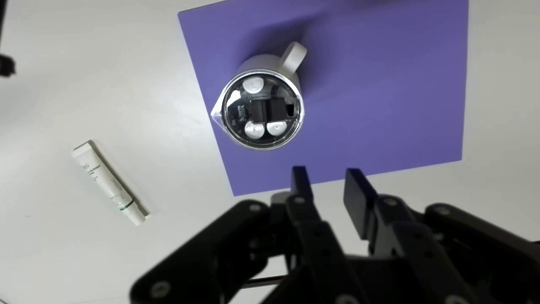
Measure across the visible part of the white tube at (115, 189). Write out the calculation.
Real span ≈ 14.2 cm
Edge pixels: (78, 147), (143, 221)
Span in the image = √((143 - 78)² + (221 - 147)²) = 98 px
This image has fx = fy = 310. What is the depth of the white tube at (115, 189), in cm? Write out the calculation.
Depth = focal length · real span / span in the image = 310 · 14.2 / 98 = 44.9 cm
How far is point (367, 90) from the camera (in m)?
0.392
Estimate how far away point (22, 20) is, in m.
0.372
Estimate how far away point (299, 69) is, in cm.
38.4
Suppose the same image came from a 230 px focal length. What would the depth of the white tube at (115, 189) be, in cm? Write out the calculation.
Depth = focal length · real span / span in the image = 230 · 14.2 / 98 = 33.3 cm
